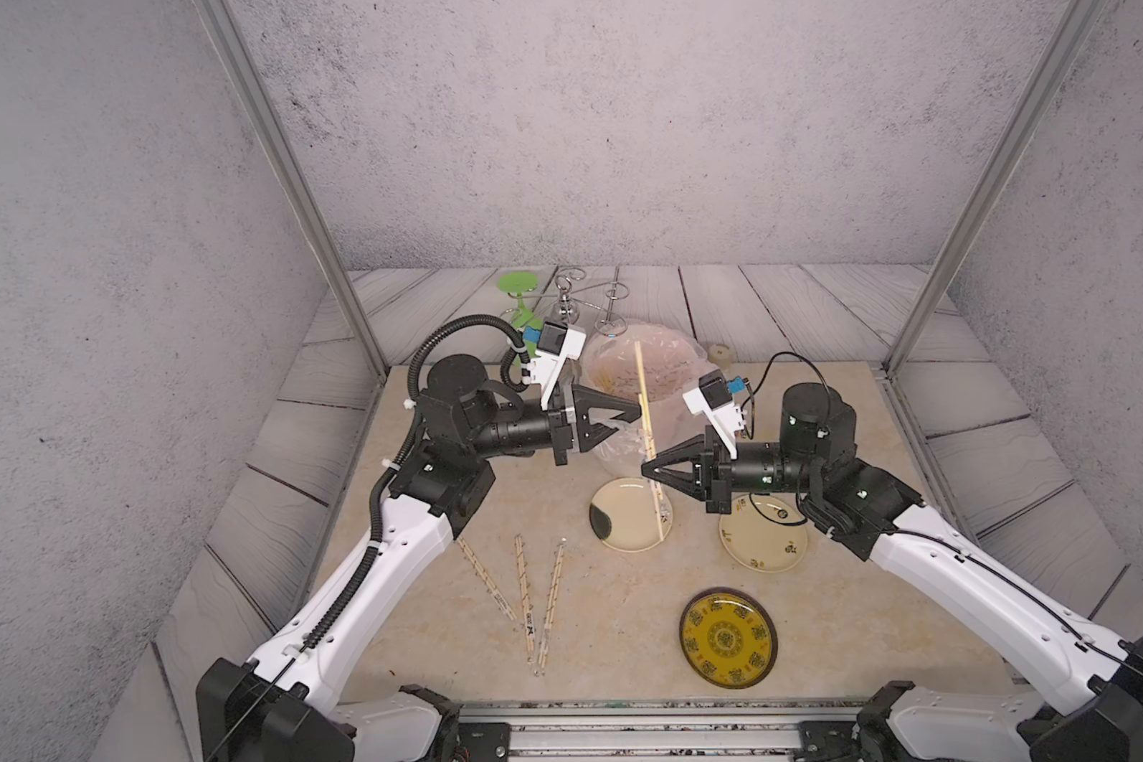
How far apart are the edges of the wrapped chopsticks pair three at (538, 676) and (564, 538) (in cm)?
22.2
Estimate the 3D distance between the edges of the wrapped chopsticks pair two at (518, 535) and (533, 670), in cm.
22.2
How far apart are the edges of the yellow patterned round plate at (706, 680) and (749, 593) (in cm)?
15.4
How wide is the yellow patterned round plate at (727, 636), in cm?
14.8
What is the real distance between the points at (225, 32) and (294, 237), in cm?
29.9
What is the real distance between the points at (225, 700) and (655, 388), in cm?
72.1
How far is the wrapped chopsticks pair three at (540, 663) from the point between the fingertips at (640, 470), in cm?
39.3
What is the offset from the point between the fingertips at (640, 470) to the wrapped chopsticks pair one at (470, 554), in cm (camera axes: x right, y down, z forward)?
-27.6, 18.2, 30.5
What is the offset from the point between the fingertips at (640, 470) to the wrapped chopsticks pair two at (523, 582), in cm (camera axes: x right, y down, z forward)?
-18.1, 22.1, 27.3
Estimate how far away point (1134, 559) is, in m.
0.705
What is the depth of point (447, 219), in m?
1.004
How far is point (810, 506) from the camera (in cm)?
55.5
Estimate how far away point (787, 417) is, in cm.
54.3
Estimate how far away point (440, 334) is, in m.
0.477
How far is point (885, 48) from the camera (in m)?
0.801
